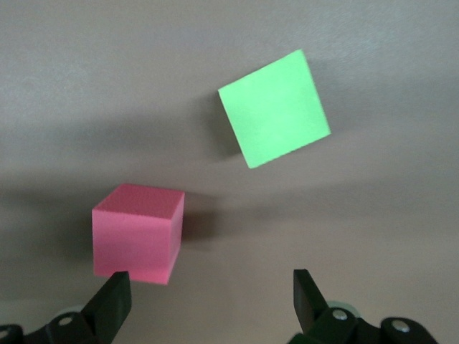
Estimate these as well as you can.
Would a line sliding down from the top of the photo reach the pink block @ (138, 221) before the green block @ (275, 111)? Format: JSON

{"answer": "no"}

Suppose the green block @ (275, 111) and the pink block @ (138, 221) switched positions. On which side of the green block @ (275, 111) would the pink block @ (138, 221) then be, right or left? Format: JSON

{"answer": "right"}

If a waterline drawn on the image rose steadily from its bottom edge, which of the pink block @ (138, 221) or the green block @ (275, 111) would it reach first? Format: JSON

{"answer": "the pink block"}

